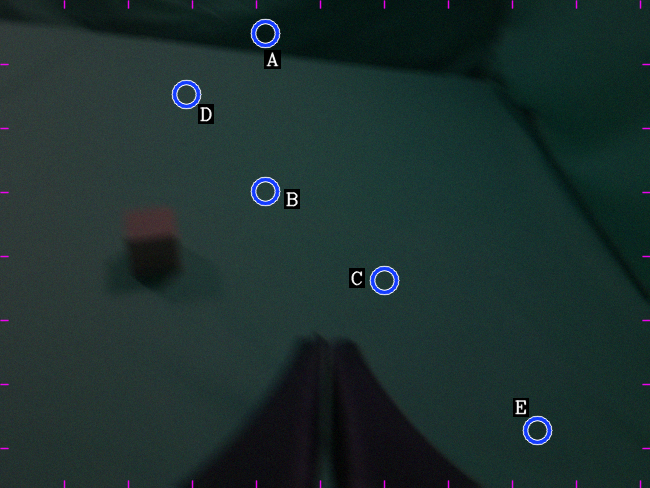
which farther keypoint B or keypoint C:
keypoint B
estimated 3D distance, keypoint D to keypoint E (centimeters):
46
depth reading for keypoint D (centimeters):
55
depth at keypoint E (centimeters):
26
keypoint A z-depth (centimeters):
69
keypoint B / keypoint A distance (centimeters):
37
